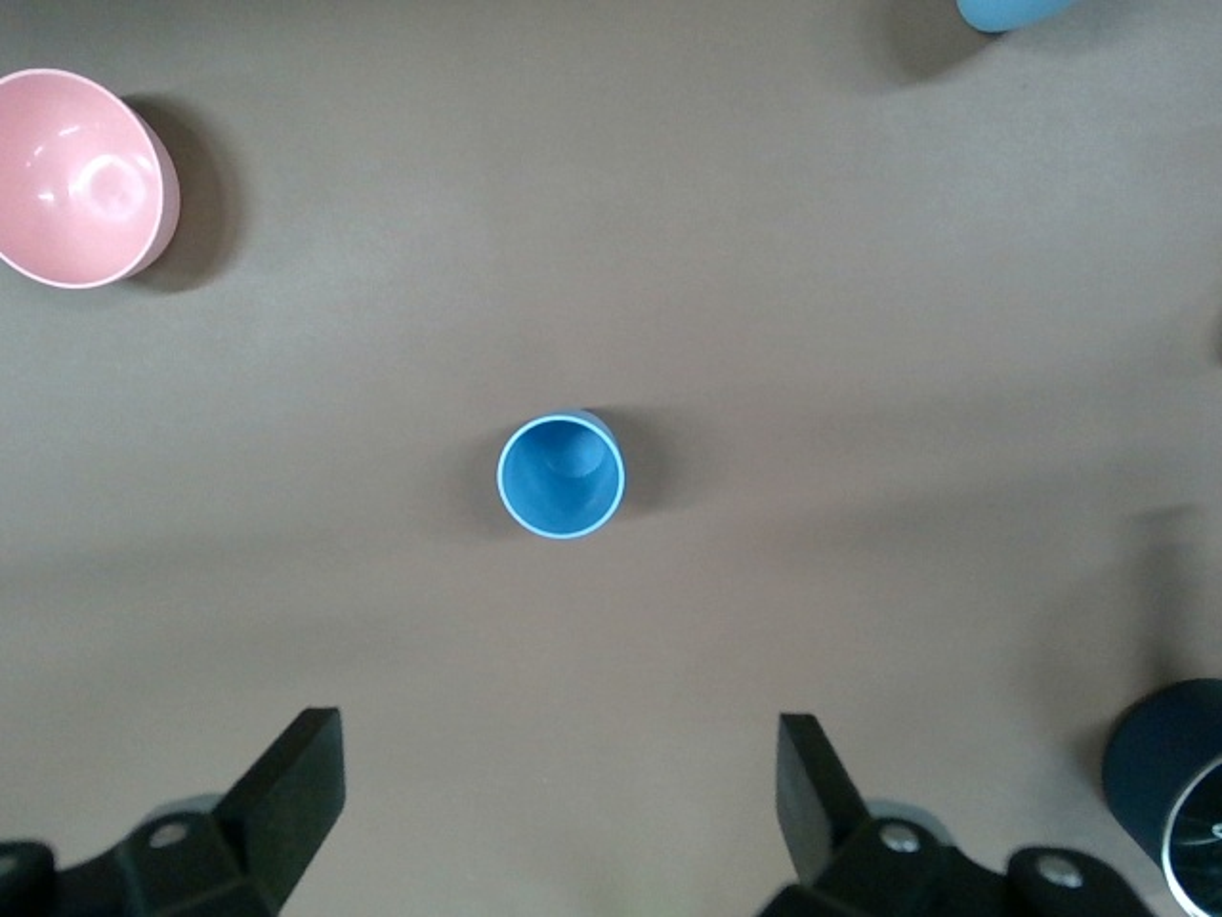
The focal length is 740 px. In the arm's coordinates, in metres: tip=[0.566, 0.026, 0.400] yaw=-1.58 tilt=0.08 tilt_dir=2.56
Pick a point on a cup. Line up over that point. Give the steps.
Cup: at (562, 463)
Where the gripper would land: (615, 462)
Gap right in the picture ≈ -0.044 m
Gap up in the picture ≈ -0.015 m
Picture right, in the arm's axes = (cos(yaw), sin(yaw)) = (cos(-1.58), sin(-1.58)) = (-0.009, -1.000)
Picture up, in the arm's axes = (-sin(yaw), cos(yaw)) = (1.000, -0.009)
Move = gap right * picture right + gap up * picture up = -0.044 * (-0.009, -1.000) + (-0.015) * (1.000, -0.009) = (-0.015, 0.044) m
Goal = tip + move = (0.566, 0.026) + (-0.015, 0.044) = (0.551, 0.070) m
Distance to move = sqrt((-0.015)^2 + 0.044^2) = 0.046 m
Already lined up (within 0.02 m)? 0.046 >= 0.02, so no
